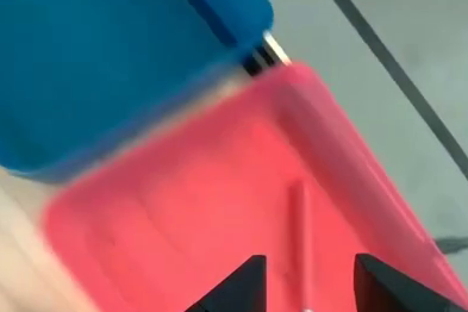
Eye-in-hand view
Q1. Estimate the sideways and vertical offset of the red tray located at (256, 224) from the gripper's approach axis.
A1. Left by 1.1 inches, down by 2.3 inches.

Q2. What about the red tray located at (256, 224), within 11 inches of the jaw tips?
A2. Yes.

